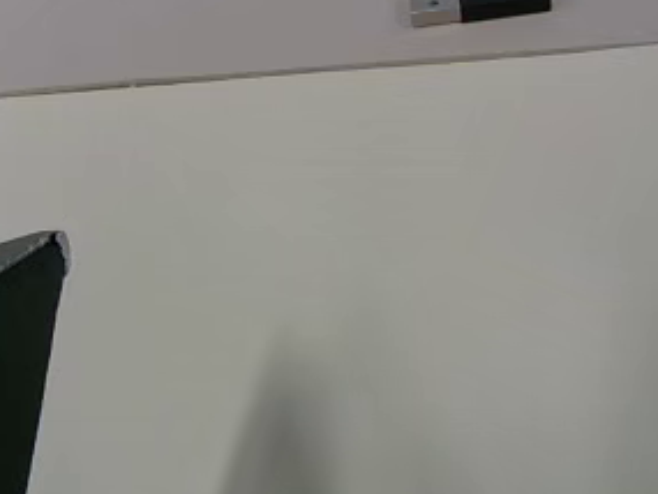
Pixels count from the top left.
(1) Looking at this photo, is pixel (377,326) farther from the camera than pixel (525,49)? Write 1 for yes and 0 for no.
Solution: 0
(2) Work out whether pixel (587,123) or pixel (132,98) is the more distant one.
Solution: pixel (132,98)
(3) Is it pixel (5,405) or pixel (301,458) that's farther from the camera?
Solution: pixel (301,458)
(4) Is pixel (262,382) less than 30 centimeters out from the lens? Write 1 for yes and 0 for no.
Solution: 1
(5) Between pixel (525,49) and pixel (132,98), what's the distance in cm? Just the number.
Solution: 9.5
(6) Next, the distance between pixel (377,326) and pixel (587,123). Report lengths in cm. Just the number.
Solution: 6.6
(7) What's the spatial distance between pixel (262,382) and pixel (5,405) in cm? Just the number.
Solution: 7.6
